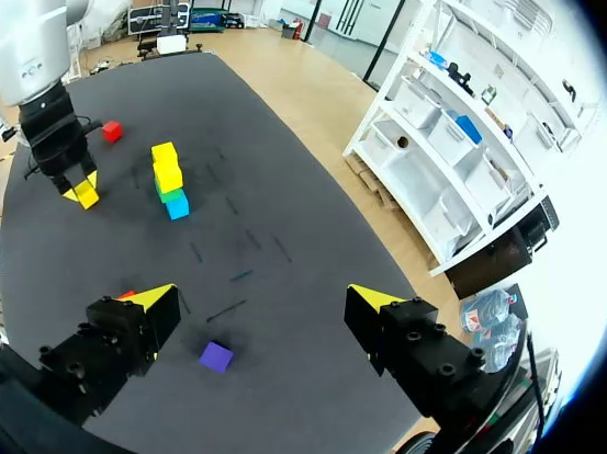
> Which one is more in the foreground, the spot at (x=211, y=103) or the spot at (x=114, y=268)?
In this photo, of the spot at (x=211, y=103) and the spot at (x=114, y=268), the one closer to the camera is the spot at (x=114, y=268).
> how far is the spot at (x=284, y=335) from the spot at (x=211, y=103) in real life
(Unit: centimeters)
A string stretched from the spot at (x=211, y=103) to the spot at (x=284, y=335) would measure 51.1 cm.
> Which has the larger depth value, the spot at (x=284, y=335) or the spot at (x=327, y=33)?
Of the pair the spot at (x=284, y=335) and the spot at (x=327, y=33), the one farther out is the spot at (x=327, y=33).
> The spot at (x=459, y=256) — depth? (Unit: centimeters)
In this image, the depth of the spot at (x=459, y=256) is roughly 126.0 cm.
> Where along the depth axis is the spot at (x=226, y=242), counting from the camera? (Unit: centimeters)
From the lens, the spot at (x=226, y=242) is about 32.2 cm away.
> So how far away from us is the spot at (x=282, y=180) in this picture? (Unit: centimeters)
By my estimate, the spot at (x=282, y=180) is 41.6 cm from the camera.
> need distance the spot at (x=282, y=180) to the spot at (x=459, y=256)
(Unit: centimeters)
The actual distance between the spot at (x=282, y=180) and the spot at (x=459, y=256) is close to 138.8 cm.
